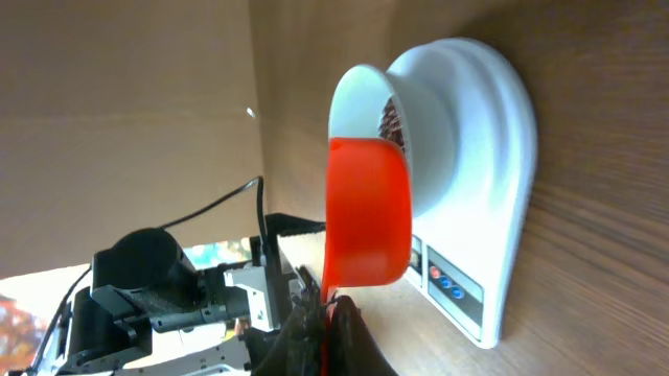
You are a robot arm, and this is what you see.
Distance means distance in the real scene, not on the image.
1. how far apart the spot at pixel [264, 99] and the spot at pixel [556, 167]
approx. 808 millimeters
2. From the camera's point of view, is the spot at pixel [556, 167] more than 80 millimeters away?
yes
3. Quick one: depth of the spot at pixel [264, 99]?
approx. 911 millimeters
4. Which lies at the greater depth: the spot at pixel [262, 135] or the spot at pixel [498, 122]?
the spot at pixel [262, 135]
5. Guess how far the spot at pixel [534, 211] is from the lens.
approx. 218 millimeters
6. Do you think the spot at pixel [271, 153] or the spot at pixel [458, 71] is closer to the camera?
the spot at pixel [458, 71]
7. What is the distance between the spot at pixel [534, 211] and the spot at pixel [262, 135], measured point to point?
approx. 881 millimeters
